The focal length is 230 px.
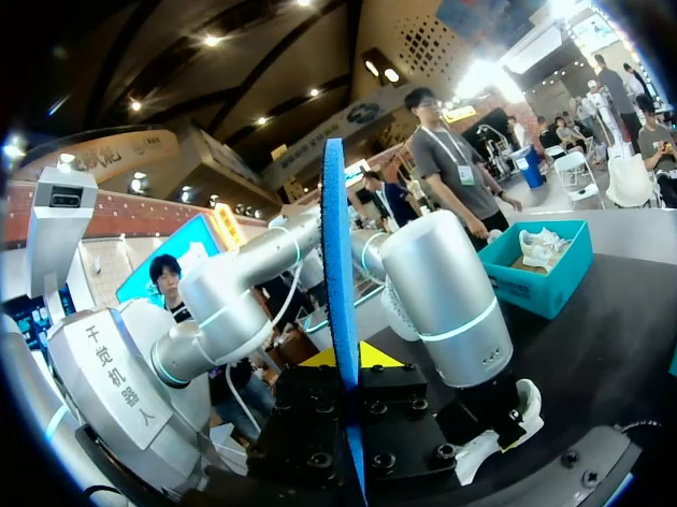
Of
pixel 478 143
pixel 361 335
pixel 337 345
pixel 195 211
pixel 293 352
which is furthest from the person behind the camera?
pixel 478 143

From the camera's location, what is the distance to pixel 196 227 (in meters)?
1.293

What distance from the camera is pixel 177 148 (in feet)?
12.138

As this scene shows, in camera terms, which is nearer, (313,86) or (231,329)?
(231,329)

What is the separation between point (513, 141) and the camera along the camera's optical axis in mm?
4244

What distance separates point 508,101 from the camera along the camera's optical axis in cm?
368.8

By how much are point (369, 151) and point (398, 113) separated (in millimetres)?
1589

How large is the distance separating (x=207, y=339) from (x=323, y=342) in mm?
1234

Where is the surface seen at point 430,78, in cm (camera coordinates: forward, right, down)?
(457.3, 247.8, -497.2)

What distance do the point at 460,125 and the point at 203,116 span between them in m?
6.763

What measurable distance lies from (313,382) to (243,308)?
322 mm

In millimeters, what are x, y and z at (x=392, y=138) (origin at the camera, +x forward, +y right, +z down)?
(6199, 1624, -3583)

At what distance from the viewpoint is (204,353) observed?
31.9cm

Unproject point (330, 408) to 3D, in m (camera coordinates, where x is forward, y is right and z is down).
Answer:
(0.065, -0.004, 0.054)

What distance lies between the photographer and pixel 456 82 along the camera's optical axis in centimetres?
424.8

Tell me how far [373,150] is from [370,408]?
289.92 inches

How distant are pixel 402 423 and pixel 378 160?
285.19 inches

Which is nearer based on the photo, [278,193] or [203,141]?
[203,141]

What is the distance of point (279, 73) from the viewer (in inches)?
163.49

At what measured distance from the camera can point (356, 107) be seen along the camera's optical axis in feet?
19.112

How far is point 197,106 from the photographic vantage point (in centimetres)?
364.6

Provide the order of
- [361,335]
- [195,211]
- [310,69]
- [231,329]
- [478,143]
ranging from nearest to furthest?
[231,329]
[361,335]
[195,211]
[310,69]
[478,143]
